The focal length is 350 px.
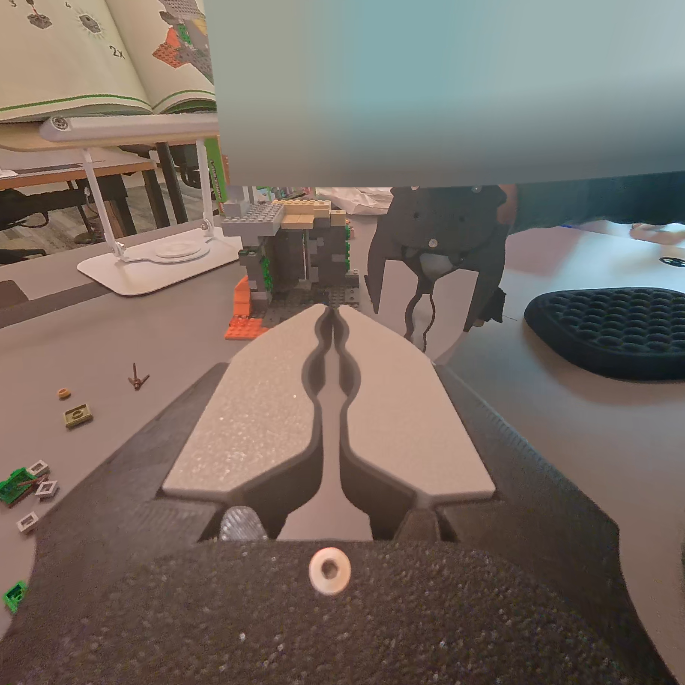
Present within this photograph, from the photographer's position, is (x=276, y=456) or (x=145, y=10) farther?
(x=145, y=10)

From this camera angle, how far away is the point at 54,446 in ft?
0.747

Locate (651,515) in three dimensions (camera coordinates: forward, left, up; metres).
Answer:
(0.195, -0.169, -0.094)

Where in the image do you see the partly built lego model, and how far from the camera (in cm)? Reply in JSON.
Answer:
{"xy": [294, 255], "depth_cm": 39.5}

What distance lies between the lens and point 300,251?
0.392 m

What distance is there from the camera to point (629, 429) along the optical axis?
0.243m

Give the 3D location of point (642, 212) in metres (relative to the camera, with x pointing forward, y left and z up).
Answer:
(0.284, -0.245, 0.107)

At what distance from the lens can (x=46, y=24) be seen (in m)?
0.307

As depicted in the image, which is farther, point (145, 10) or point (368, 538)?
point (145, 10)

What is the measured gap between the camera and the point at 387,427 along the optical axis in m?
0.077

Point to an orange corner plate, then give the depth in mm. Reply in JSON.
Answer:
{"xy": [243, 324], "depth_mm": 338}

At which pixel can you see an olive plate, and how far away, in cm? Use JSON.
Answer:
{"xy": [78, 415], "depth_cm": 24.3}

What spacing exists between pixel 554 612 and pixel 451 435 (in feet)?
0.109

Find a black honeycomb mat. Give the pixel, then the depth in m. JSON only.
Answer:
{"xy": [637, 331], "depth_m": 0.305}

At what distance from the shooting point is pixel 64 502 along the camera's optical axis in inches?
7.45

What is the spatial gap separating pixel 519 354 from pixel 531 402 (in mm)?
61

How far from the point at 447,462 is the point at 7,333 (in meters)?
0.439

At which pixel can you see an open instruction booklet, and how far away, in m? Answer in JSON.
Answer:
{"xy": [36, 33], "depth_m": 0.303}

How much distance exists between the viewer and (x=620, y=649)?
0.156 feet

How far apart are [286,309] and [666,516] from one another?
1.046ft

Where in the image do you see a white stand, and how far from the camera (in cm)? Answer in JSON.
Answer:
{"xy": [156, 264], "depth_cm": 46.1}

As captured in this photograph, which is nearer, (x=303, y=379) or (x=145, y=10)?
(x=303, y=379)

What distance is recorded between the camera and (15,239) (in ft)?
8.606
